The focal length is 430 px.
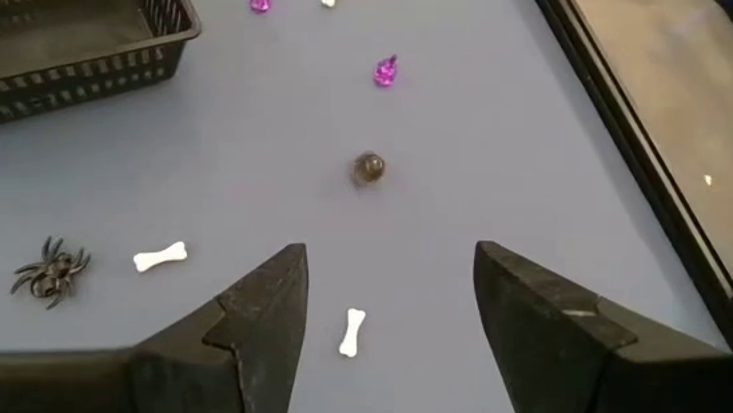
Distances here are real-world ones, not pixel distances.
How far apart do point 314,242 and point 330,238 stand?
10mm

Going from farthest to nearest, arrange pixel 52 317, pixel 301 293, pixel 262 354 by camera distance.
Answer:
pixel 52 317 > pixel 301 293 > pixel 262 354

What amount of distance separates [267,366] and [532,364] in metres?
0.048

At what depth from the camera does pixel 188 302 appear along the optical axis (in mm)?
218

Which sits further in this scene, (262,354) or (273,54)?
(273,54)

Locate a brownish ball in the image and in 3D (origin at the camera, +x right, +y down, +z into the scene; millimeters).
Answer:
[369,169], at (1, -23, 262)

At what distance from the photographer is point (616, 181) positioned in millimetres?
350

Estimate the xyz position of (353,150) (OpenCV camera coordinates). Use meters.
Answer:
(-0.009, -0.036, 0.280)

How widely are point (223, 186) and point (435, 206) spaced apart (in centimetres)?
13.3

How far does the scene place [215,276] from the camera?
227 mm

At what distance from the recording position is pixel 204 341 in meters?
0.061

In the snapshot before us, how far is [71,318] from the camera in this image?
0.652 ft

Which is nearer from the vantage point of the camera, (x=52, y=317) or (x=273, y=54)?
(x=52, y=317)

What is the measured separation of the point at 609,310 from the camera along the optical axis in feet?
0.237

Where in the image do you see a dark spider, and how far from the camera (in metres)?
(51, 271), 0.200 metres

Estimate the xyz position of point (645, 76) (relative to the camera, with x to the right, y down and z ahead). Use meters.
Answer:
(1.146, -0.534, 1.821)

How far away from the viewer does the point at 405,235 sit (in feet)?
0.890

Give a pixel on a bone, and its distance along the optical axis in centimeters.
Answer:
(351, 332), 23.9 centimeters

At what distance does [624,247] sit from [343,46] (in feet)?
0.824

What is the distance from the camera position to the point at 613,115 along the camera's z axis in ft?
1.197
